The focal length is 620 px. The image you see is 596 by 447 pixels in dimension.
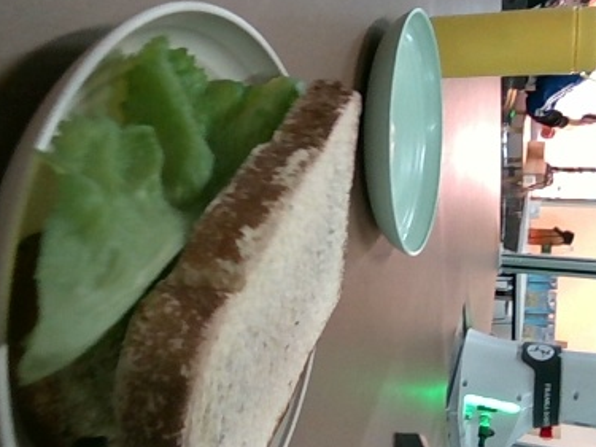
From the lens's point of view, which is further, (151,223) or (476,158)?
(476,158)

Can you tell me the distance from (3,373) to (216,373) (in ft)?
0.16

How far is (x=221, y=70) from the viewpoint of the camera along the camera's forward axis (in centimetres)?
24.1

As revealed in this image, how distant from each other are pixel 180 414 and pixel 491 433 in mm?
894

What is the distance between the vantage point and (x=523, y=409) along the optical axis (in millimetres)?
901

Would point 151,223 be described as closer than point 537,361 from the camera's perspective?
Yes

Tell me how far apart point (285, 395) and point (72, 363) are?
6.8 centimetres

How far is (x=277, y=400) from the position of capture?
187mm

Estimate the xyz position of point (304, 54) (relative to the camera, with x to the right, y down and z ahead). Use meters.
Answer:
(0.004, -0.097, 0.356)

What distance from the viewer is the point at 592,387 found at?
0.88 m

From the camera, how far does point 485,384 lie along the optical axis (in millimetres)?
914

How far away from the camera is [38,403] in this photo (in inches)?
6.27

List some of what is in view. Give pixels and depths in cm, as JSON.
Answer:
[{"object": "lettuce", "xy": [121, 210], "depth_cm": 14.3}, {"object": "top slice", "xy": [250, 296], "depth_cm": 15.4}, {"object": "plate", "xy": [2, 296], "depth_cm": 13.7}]

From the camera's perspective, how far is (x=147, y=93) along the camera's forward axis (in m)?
0.17

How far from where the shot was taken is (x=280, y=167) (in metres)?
0.18

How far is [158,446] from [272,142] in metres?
0.10

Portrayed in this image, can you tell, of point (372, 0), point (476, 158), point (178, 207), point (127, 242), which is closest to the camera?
point (127, 242)

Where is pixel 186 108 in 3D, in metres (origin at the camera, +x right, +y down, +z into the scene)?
(-0.031, -0.032, 0.171)
